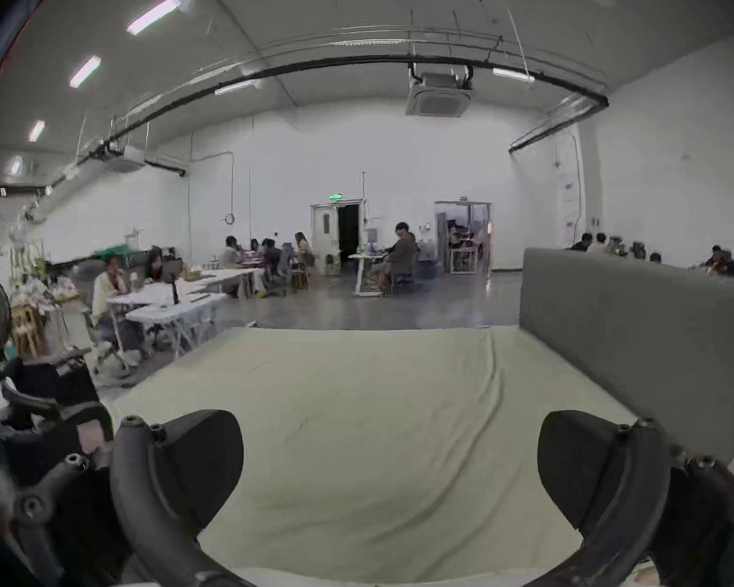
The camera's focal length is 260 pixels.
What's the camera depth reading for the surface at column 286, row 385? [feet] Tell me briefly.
Roughly 3.3 ft.
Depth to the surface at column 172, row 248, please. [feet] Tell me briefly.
That's 25.3 ft.
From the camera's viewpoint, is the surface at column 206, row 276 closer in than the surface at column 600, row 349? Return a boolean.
False
